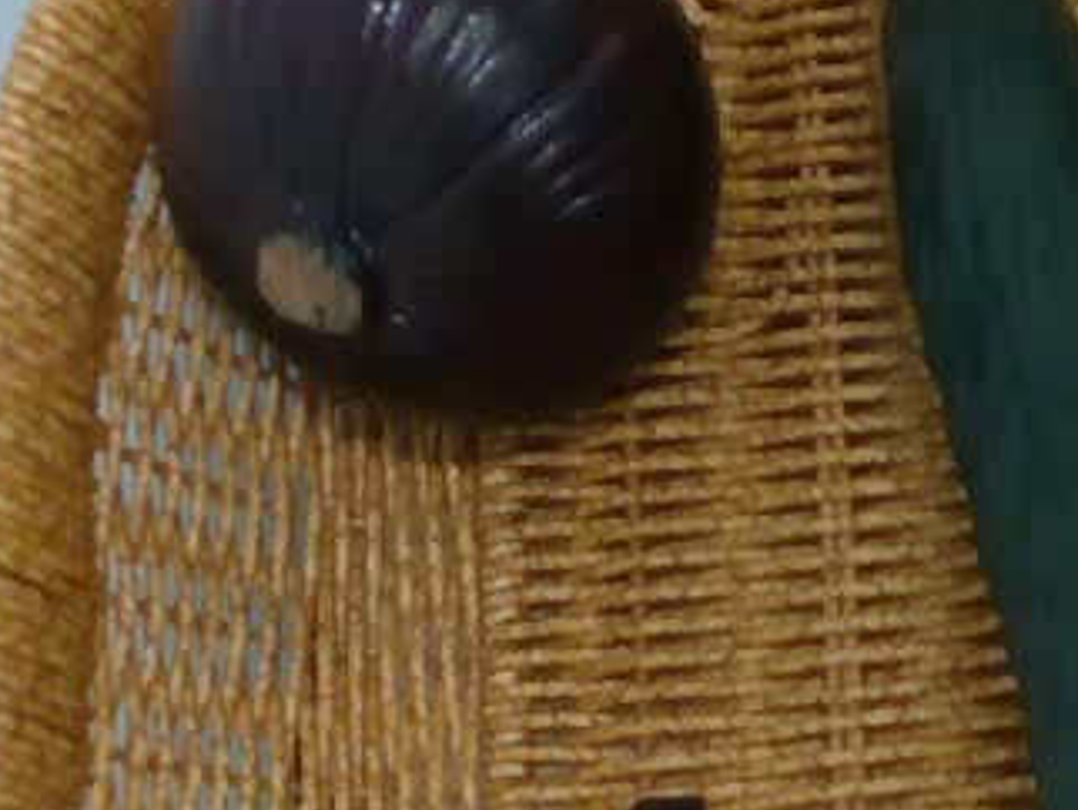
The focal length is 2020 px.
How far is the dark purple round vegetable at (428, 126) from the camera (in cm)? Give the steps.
Real size ≈ 7.6 cm
Endpoints: (167, 79), (717, 179)
Size in pixels = √((717 - 167)² + (179 - 79)²) = 559 px
Distance from the camera = focal length × real size / size in pixels = 2020 × 7.6 / 559 = 27.5 cm
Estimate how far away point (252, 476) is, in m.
0.318
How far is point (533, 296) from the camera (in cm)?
28.1
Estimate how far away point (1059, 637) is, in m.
0.243
